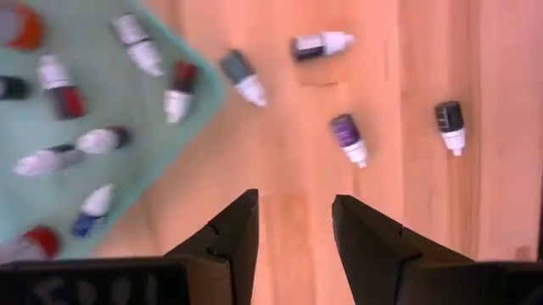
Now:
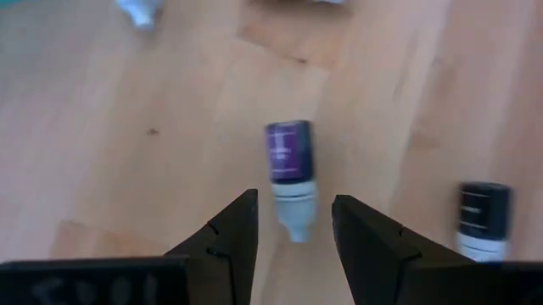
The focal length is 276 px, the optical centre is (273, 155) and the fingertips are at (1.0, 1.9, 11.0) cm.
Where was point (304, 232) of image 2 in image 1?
[364, 162]
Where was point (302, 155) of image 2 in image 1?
[352, 131]
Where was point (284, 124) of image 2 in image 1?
[338, 119]
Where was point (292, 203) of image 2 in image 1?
[355, 153]
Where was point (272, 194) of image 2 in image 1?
[343, 151]
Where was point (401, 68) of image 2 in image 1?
[384, 61]
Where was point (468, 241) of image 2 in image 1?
[445, 135]
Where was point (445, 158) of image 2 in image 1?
[422, 97]
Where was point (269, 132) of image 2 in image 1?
[334, 127]
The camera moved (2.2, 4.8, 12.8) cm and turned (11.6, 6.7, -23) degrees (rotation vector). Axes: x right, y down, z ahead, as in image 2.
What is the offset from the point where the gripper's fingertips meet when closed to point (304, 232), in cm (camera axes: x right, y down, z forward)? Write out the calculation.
In image 1: (364, 162)
Lens distortion: small
Without the rotation = (364, 162) rotated by (-11.6, -6.7, 23) degrees = (312, 246)
Disparity in y = 246 - 232 = 14 px
Pixels from centre = 246 - 155 = 91 px
Depth = (focal length × move down - pixels from centre × move ahead) / disparity = (276 × 4.8 - 91 × 12.8) / 14 = (1324.8 - 1164.8) / 14 = 160 / 14 = 11.4 cm
Right of the camera = (x - centre x) × depth / focal length = (304 - 273) × 11.4 / 276 = 1.3 cm
Down from the camera = (y - centre y) × depth / focal length = (232 - 155) × 11.4 / 276 = 3.2 cm
From the fingertips = (right, down, depth) - fingertips = (1.3, 3.2, 11.4) - (1.0, 1.9, 11.0) = (0.3, 1.3, 0.4) cm
Between the fingers? maybe
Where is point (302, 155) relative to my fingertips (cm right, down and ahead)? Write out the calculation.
In image 1: (352, 131)
Lens distortion: small
Without the rotation = (352, 131) rotated by (-11.6, -6.7, 23) degrees = (312, 212)
Disparity in y = 212 - 155 = 57 px
Pixels from centre = 212 - 155 = 57 px
Depth = (focal length × move down - pixels from centre × move ahead) / disparity = (276 × 4.8 - 57 × 12.8) / 57 = (1324.8 - 729.6) / 57 = 595.2 / 57 = 10.4 cm
Right of the camera = (x - centre x) × depth / focal length = (302 - 273) × 10.4 / 276 = 1.1 cm
Down from the camera = (y - centre y) × depth / focal length = (155 - 155) × 10.4 / 276 = 0.0 cm
From the fingertips = (right, down, depth) - fingertips = (1.1, 0.0, 10.4) - (1.0, 1.9, 11.0) = (0.1, -1.9, -0.6) cm
Between the fingers? no
